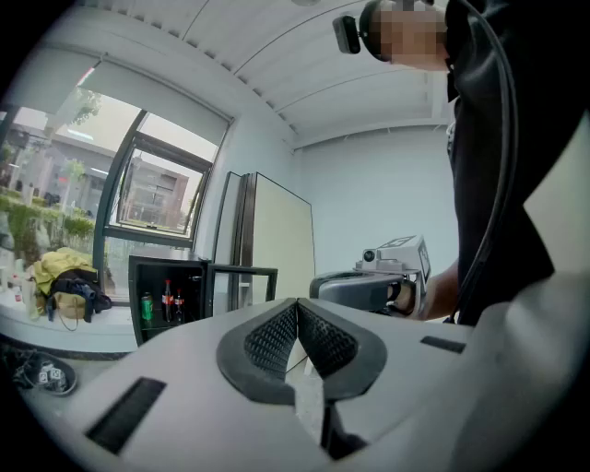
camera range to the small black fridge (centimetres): 47.7
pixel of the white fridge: not in the image
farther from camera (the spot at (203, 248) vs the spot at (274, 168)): spot at (274, 168)
